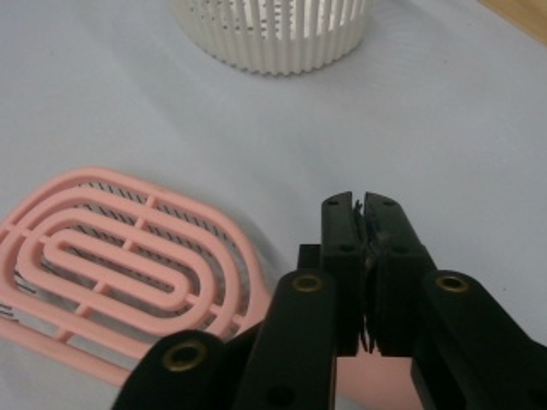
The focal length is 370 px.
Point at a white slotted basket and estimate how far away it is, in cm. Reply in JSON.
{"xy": [274, 38], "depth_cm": 20.9}
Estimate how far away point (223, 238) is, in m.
0.177
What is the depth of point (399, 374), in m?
0.162
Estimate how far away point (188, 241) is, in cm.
16.9
